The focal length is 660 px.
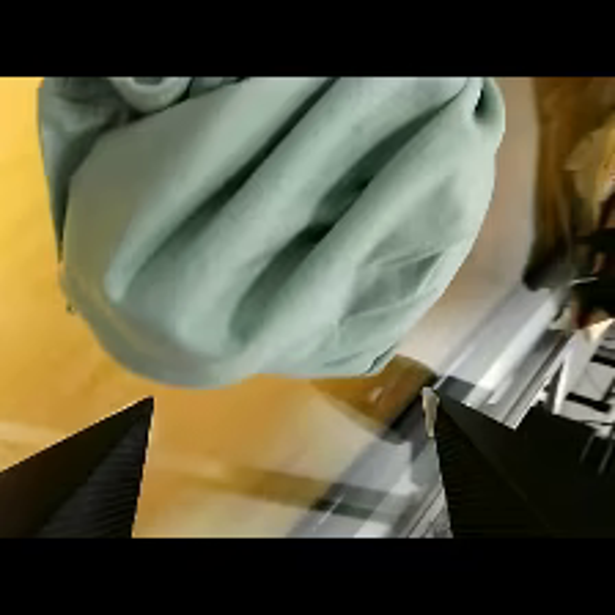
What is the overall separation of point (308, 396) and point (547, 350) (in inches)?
19.94

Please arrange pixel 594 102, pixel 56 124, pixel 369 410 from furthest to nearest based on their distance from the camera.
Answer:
pixel 594 102 → pixel 369 410 → pixel 56 124

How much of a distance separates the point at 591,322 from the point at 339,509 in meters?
0.522

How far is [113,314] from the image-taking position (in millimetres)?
227

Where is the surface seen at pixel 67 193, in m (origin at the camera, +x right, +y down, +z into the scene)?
(-0.070, -0.040, 0.210)

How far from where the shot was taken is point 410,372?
506 mm

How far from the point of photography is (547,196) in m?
0.644

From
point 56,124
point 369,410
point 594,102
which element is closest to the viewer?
point 56,124

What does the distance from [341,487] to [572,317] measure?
0.520m

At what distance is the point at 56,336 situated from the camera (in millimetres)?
224

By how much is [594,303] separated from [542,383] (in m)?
0.140

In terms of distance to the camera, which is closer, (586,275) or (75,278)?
(75,278)

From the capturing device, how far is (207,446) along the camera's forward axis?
322mm

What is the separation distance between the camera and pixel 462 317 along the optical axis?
559mm

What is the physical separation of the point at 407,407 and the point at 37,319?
364mm

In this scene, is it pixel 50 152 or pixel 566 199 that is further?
pixel 566 199

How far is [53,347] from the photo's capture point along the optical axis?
22.5cm

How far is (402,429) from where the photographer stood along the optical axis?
1.738ft

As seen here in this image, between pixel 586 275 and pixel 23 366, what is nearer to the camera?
pixel 23 366

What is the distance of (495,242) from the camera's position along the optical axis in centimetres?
57.2

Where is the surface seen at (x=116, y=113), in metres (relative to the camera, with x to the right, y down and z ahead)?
(-0.055, -0.066, 0.214)

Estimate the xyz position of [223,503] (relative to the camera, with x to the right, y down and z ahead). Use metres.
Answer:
(-0.033, 0.099, 0.351)

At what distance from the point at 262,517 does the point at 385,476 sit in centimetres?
15.9
